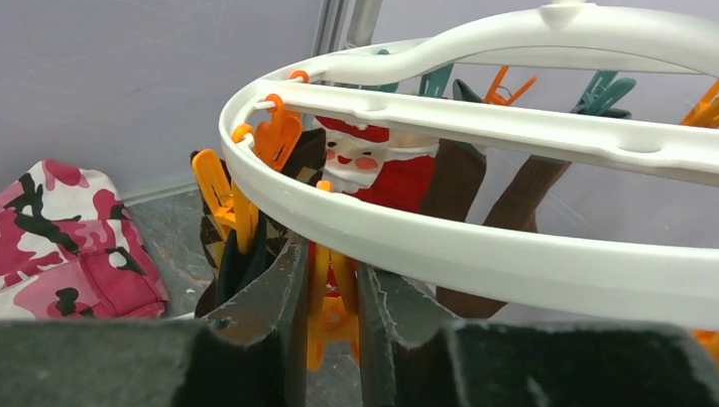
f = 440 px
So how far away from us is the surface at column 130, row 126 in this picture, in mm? 646 mm
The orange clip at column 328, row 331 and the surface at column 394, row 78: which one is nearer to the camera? the orange clip at column 328, row 331
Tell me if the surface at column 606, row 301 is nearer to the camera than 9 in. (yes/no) yes
